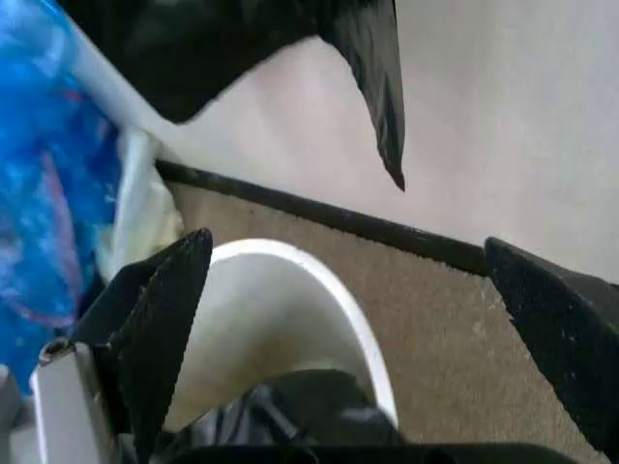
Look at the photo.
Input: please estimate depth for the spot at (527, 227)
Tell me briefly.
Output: Approximately 14.2 in.
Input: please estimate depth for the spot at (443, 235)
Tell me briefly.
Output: Approximately 17.8 in.
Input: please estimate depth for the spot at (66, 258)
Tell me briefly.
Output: Approximately 21.3 in.
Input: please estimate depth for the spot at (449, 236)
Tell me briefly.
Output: Approximately 17.6 in.
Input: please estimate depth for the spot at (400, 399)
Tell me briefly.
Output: Approximately 17.6 in.
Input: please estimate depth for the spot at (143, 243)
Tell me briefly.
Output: Approximately 23.2 in.
